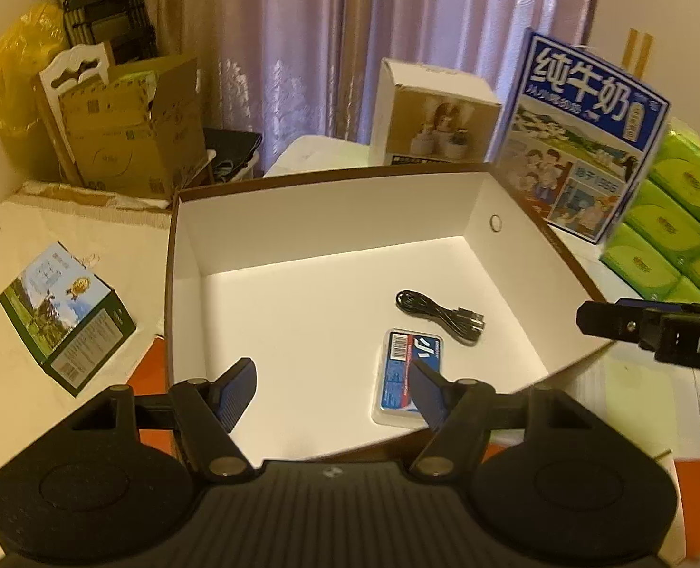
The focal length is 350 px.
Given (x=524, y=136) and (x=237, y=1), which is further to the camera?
(x=237, y=1)

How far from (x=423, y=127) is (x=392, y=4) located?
0.994 m

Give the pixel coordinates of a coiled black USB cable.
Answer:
(439, 313)

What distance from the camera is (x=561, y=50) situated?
1.042 ft

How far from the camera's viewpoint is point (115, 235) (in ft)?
2.591

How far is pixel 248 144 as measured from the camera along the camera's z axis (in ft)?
4.680

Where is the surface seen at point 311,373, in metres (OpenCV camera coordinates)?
(-0.034, 0.082, 0.315)

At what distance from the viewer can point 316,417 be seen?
0.288m

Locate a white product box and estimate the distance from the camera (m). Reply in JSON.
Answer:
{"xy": [432, 116], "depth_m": 0.365}

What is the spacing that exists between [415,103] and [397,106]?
0.82 inches

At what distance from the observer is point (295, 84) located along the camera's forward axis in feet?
4.317

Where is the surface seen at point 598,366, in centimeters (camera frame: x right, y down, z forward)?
(30.0, 10.0, 34.3)

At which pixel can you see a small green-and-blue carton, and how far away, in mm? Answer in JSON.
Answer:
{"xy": [63, 315], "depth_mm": 477}

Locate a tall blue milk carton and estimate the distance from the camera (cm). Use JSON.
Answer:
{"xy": [584, 139], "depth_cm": 38.8}

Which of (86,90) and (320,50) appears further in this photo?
(320,50)

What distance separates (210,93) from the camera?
4.600 ft

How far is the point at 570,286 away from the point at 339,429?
24.8cm

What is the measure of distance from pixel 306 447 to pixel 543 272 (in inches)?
11.01

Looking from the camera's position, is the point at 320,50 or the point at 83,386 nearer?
the point at 83,386

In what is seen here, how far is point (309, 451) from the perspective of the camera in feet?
0.880

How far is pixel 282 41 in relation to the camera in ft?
3.852

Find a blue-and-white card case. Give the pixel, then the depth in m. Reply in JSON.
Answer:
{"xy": [395, 377], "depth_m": 0.289}
